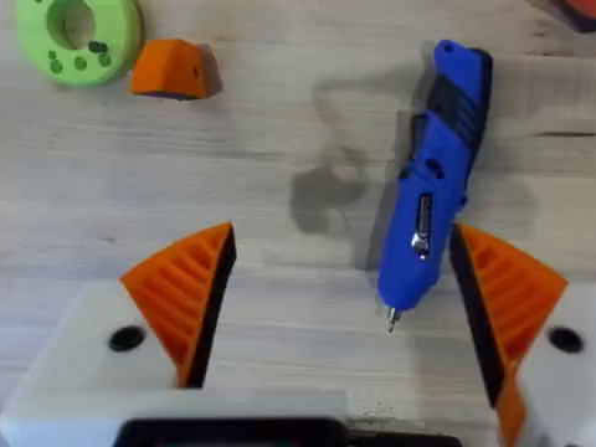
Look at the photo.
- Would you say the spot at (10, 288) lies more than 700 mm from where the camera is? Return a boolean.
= False
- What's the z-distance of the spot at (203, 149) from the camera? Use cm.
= 37.9
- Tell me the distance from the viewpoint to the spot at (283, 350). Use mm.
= 412
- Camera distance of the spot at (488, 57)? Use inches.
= 12.1
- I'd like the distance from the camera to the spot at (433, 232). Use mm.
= 328
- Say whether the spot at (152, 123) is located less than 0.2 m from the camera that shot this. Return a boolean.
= False
